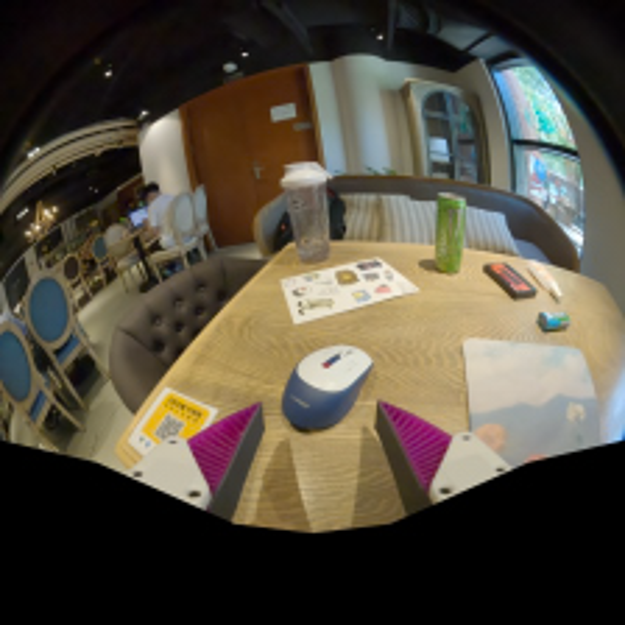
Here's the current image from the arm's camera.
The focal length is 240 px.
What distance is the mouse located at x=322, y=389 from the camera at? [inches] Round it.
9 inches.
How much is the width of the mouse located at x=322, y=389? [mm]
66 millimetres.
